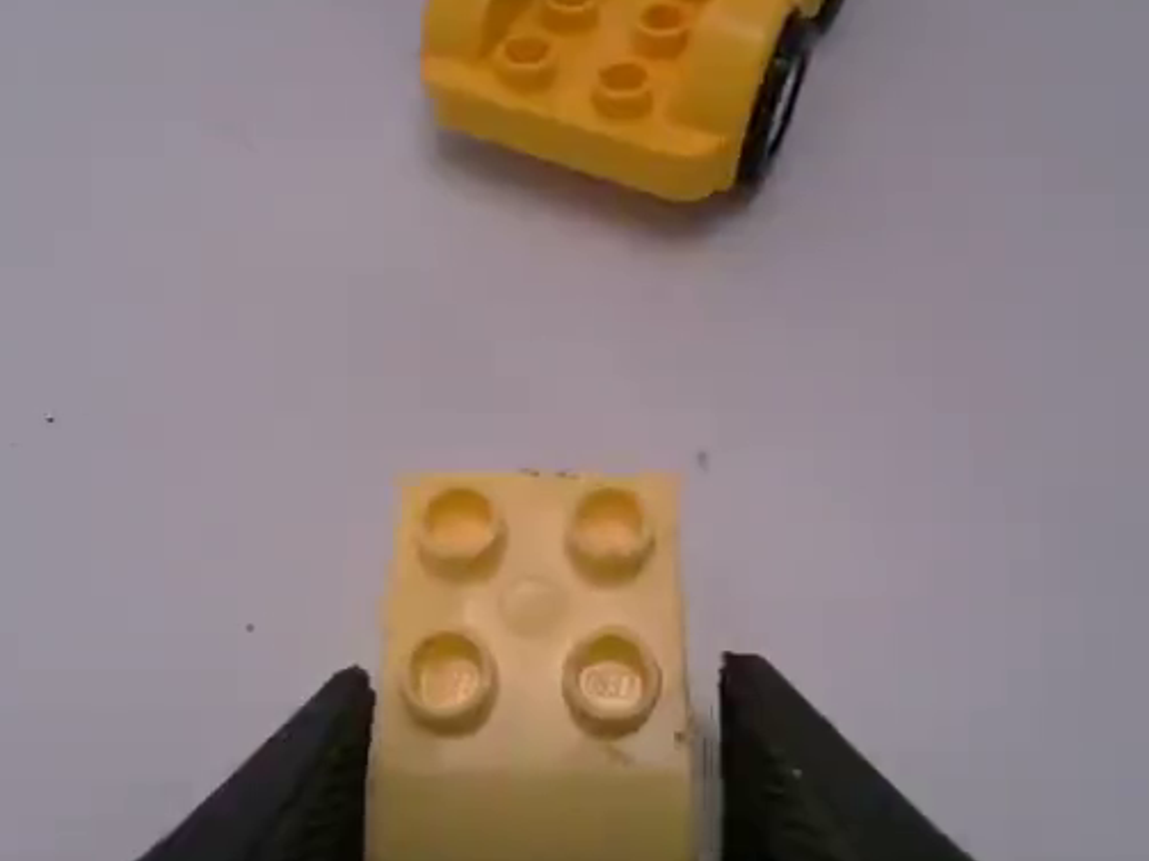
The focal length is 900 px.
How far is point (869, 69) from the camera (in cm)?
17.1
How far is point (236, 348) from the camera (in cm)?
13.8
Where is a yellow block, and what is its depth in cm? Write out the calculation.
Pixel: (533, 720)
Opposite edges: (380, 698), (686, 698)
Apparent size = 686 - 380 = 306 px
Physical size ~ 3.0 cm
Distance from the camera = focal length * physical size / apparent size = 900 * 3.0 / 306 = 8.8 cm
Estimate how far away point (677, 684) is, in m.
0.088
